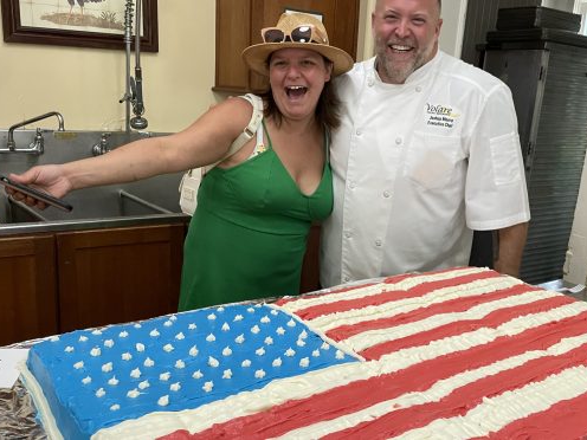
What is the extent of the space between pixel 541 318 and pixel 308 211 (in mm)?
669

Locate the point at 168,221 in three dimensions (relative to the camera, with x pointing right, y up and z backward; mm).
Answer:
(-473, -7, -2194)

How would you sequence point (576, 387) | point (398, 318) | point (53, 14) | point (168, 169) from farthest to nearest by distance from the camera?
point (53, 14) > point (168, 169) > point (398, 318) > point (576, 387)

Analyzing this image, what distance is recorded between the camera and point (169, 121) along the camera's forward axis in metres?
2.84

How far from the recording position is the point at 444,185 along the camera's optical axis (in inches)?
61.7

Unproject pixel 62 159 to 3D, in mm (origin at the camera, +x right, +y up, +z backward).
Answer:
(-1017, 269, -2571)

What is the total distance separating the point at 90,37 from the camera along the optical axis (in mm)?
2563

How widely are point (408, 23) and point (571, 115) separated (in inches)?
60.0

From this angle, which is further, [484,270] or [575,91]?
[575,91]

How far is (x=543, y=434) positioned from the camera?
784mm

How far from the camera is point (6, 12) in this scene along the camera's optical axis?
7.81 ft

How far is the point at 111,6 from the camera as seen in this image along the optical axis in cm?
258

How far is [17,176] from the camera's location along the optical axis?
1241mm

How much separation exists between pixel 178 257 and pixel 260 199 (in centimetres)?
86

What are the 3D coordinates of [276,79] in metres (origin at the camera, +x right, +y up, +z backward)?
(-0.04, 0.37, -1.52)

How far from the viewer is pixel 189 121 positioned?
9.47 ft

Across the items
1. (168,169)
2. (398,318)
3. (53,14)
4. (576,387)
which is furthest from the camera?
(53,14)

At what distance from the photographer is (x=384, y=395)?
86 centimetres

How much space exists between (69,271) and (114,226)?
0.70 ft

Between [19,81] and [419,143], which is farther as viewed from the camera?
[19,81]

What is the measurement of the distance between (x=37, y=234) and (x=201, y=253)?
0.67 metres

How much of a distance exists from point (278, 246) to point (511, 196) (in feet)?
2.19

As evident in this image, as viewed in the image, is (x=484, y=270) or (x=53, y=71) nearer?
(x=484, y=270)
